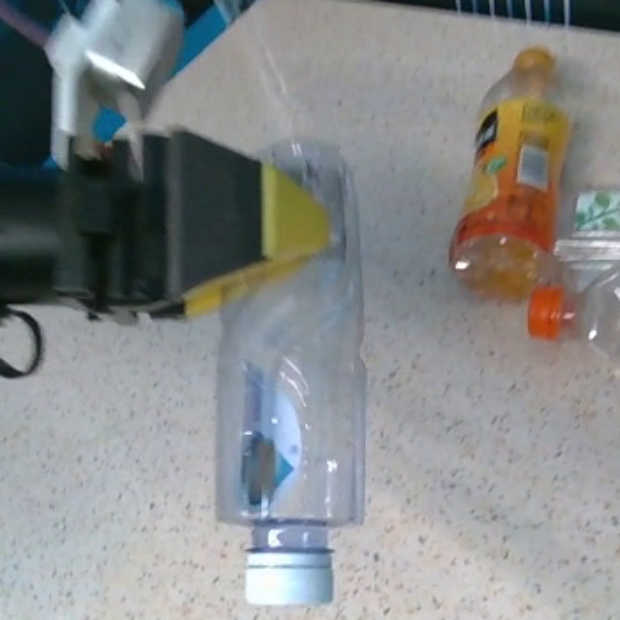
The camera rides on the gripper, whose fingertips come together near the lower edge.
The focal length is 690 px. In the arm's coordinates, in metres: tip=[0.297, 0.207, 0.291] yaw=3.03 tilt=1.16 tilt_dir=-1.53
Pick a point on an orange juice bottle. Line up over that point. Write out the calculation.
Orange juice bottle: pixel (507, 173)
Spot straight below the gripper: below the picture
Gap right in the picture ≈ 0.069 m
Gap up in the picture ≈ 0.313 m
Picture right, in the arm's axes = (cos(yaw), sin(yaw)) = (cos(3.03), sin(3.03)) = (-0.994, 0.111)
Picture up, in the arm's axes = (-sin(yaw), cos(yaw)) = (-0.111, -0.994)
Move = gap right × picture right + gap up × picture up = 0.069 × (-0.994, 0.111) + 0.313 × (-0.111, -0.994) = (-0.103, -0.303) m
Goal = tip + move = (0.297, 0.207) + (-0.103, -0.303) = (0.194, -0.096) m
Length of the move = √((-0.103)² + (-0.303)²) = 0.320 m
Lined up already (within 0.02 m)? 0.320 ≥ 0.02, so no
